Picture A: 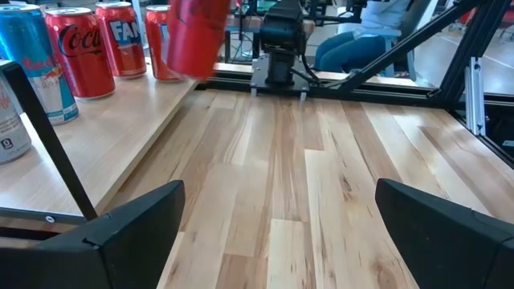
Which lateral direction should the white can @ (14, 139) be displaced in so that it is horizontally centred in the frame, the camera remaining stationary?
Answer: Right
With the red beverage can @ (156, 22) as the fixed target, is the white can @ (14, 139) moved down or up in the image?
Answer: Up
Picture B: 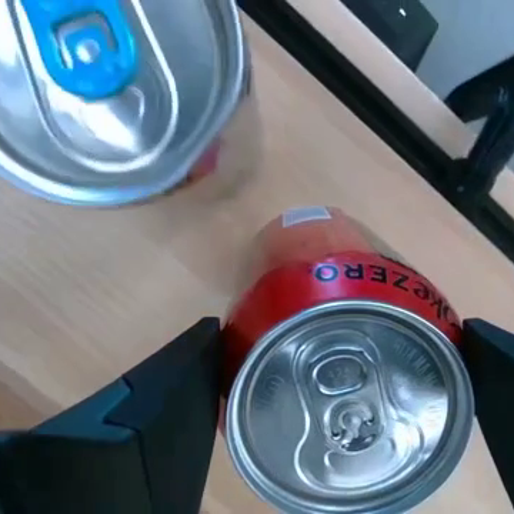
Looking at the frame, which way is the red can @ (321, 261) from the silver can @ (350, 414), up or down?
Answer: Up
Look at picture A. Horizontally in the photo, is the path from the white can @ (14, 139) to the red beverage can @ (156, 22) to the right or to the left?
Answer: Right
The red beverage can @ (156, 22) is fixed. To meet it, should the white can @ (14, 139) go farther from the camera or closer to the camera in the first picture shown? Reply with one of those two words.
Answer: Farther
